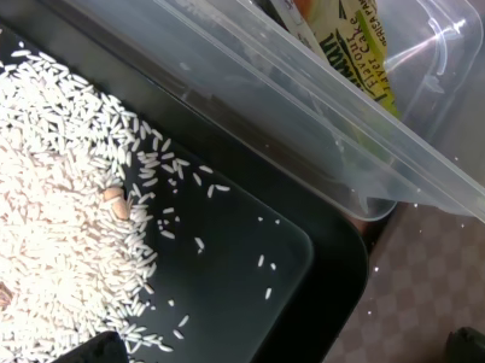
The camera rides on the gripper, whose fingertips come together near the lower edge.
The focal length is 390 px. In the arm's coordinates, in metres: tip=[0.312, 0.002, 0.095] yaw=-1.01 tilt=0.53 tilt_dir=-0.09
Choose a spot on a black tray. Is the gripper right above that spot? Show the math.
Black tray: at (257, 255)
Where the gripper would land: (211, 271)
Gap right in the image ≈ 0.023 m
Gap up in the image ≈ 0.008 m
Image right, in the arm's axes = (cos(yaw), sin(yaw)) = (cos(-1.01), sin(-1.01)) = (0.532, -0.847)
Image up, in the arm's axes = (-sin(yaw), cos(yaw)) = (0.847, 0.532)
Move = gap right · image right + gap up · image up = 0.023 · (0.532, -0.847) + 0.008 · (0.847, 0.532) = (0.019, -0.015) m
Target = tip + move = (0.312, 0.002) + (0.019, -0.015) = (0.331, -0.013) m
Length of the move = √(0.019² + (-0.015)²) = 0.024 m
Lined up (within 0.02 m)? 0.024 ≥ 0.02, so no
